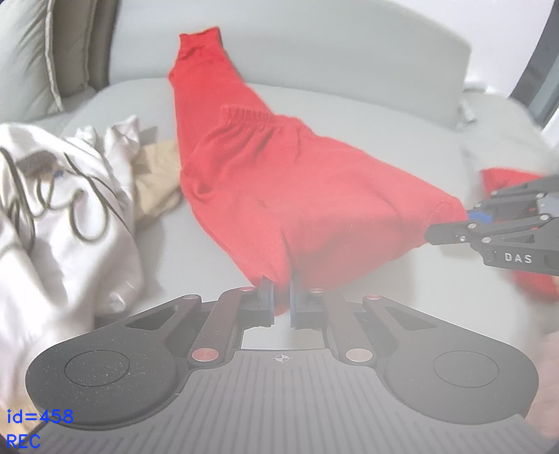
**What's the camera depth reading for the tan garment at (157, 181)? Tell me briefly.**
Around 9.7 inches.

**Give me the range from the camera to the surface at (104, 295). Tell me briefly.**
It's roughly 5.5 inches from the lens.

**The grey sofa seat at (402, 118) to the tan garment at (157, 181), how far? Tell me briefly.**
Around 19.1 inches.

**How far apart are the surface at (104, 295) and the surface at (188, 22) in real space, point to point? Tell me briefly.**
roughly 21.6 inches

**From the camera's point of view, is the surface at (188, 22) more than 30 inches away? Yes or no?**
No.

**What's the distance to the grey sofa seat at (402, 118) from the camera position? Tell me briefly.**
The grey sofa seat at (402, 118) sits about 19.2 inches away.

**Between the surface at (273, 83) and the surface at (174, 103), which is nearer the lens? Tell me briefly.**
The surface at (174, 103), it seems.

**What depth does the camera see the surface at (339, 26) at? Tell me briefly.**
Roughly 16.7 inches.

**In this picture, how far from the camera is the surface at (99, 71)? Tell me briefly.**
Depth: 17.1 inches.

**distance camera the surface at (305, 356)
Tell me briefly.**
About 2.4 inches.

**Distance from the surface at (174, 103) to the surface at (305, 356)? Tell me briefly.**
~17.8 inches

